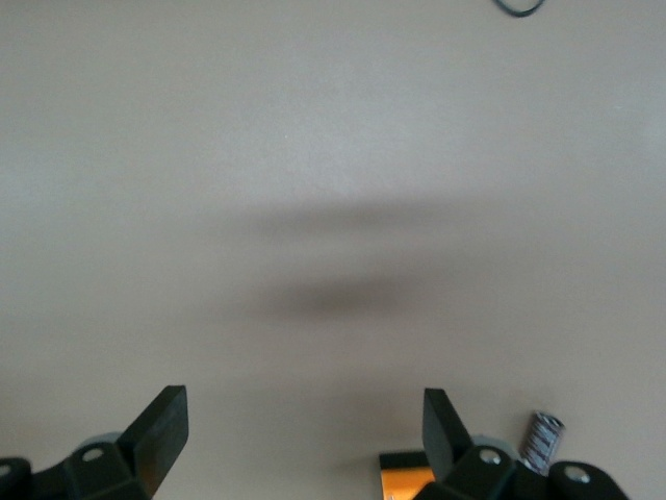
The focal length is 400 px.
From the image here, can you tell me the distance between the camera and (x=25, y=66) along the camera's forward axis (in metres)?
0.40

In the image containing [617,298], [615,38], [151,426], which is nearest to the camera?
[151,426]

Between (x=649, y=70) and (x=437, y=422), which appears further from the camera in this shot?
(x=649, y=70)

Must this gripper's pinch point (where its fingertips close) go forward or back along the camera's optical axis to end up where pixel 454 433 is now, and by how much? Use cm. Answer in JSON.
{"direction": "back", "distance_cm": 4.8}

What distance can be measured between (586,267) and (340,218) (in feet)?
0.88

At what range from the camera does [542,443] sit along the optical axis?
17.39 inches

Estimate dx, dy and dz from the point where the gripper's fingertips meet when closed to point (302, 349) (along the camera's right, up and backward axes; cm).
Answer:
(-2.6, -5.0, -28.7)

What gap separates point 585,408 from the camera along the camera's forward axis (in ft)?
1.51

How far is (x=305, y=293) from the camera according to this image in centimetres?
43.9

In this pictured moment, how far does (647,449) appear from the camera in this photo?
18.40 inches

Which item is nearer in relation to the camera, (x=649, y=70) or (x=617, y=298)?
(x=649, y=70)

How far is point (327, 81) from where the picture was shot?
0.40m

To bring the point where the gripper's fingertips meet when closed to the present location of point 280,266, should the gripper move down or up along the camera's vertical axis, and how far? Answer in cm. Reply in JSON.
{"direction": "up", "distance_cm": 4.4}

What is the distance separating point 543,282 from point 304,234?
0.26 metres

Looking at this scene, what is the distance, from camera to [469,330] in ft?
1.46

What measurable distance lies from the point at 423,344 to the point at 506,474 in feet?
1.17

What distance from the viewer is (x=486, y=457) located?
103 millimetres

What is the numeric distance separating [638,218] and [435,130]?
0.771 feet

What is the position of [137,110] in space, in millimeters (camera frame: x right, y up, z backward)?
(-201, 143, -406)

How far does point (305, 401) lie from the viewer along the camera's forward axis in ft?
1.51

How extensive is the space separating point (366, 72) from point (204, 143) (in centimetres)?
17.9

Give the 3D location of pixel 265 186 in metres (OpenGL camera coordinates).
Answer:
(-0.072, 0.067, -0.419)

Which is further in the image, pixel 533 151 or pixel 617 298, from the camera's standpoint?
pixel 617 298

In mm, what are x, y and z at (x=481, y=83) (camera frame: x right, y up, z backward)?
(145, 167, -398)

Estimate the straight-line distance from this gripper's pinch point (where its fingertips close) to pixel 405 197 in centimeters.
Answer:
29.3

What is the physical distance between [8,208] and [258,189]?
26.9cm

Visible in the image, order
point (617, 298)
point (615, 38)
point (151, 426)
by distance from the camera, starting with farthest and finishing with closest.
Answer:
point (617, 298) → point (615, 38) → point (151, 426)
